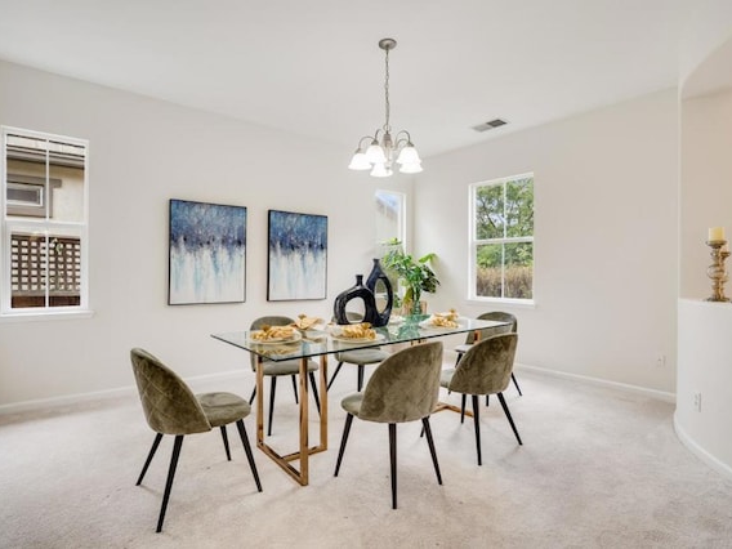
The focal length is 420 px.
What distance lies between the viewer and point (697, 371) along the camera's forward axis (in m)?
2.83

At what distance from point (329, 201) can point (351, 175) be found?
51 centimetres

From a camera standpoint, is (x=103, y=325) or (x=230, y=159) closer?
(x=103, y=325)

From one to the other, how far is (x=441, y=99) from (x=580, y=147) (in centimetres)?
165

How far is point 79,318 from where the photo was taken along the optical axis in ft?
11.9

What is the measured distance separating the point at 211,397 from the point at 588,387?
3.72m

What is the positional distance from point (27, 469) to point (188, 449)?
0.89 metres

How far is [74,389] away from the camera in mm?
3606

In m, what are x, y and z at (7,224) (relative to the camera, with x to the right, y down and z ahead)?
(-2.93, -0.40, 3.36)

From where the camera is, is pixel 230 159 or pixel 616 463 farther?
pixel 230 159

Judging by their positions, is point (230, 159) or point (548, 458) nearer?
point (548, 458)

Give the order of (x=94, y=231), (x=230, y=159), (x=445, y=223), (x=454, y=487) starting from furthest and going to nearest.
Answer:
1. (x=445, y=223)
2. (x=230, y=159)
3. (x=94, y=231)
4. (x=454, y=487)

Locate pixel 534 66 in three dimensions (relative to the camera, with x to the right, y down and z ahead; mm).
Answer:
(1356, -1681, 3409)

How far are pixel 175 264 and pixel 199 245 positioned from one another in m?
0.30

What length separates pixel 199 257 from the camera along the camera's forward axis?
425 centimetres

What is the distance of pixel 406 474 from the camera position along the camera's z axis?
244 cm

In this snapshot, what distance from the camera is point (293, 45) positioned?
10.1 ft

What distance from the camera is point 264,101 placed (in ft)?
13.3

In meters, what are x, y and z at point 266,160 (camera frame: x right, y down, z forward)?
(-1.15, -1.31, 4.78)

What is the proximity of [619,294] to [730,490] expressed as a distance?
2217 mm

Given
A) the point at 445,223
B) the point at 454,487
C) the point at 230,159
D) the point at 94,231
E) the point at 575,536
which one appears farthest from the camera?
the point at 445,223

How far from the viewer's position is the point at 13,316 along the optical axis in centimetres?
334

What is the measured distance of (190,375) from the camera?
4256 mm
